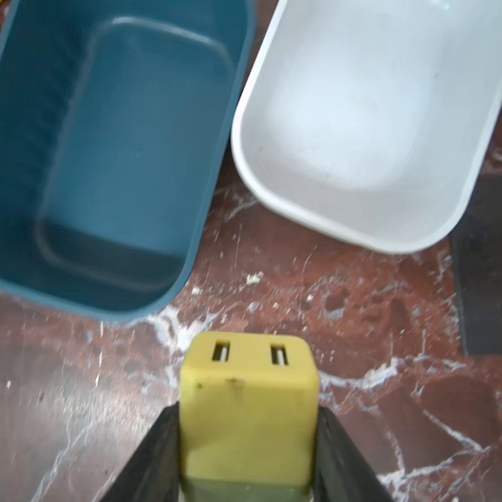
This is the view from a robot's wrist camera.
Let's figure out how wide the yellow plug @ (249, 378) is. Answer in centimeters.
about 3.9 cm
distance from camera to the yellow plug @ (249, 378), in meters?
about 0.079 m
